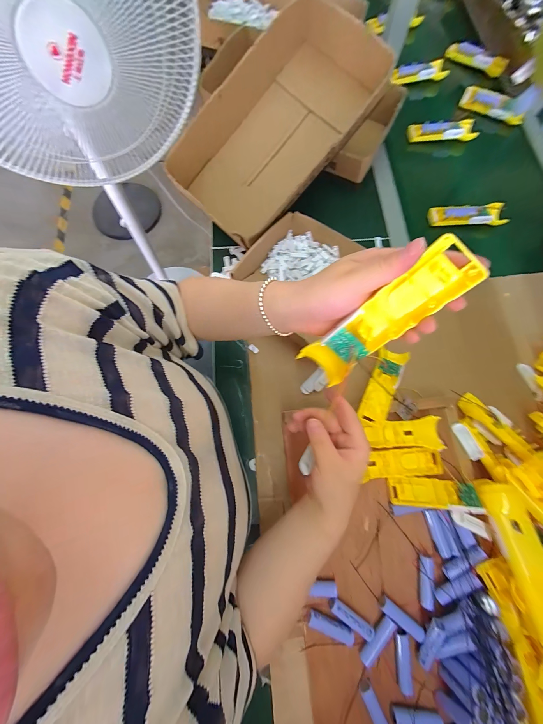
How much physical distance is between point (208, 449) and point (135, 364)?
112 millimetres

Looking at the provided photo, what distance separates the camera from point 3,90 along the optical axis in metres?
0.343

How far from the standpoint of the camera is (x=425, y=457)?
0.429m

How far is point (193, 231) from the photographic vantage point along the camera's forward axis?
138.3 cm

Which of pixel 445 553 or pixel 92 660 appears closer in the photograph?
pixel 92 660

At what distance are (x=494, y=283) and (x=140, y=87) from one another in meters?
0.771

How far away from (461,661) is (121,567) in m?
0.477

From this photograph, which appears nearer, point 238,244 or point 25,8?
point 25,8

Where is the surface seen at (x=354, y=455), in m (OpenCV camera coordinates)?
(0.090, 0.101, 0.278)

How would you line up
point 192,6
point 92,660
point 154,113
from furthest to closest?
point 154,113, point 192,6, point 92,660

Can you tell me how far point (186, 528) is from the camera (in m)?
0.209

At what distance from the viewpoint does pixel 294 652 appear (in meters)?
0.374

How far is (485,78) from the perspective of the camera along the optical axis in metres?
0.729

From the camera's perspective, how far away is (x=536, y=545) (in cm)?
32.9

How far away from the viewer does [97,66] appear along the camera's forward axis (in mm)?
344

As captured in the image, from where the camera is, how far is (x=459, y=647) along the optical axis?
34.4cm

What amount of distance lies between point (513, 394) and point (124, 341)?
0.660m

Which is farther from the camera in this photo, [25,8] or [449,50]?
[449,50]

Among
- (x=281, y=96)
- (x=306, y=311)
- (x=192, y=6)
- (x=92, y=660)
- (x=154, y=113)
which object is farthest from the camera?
(x=281, y=96)

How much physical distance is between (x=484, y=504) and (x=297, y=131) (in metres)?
0.766

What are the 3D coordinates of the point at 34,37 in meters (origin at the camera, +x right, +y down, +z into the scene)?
(-0.285, -0.390, 0.309)

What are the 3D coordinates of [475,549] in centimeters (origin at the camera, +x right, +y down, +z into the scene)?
(30.0, 27.6, 37.8)
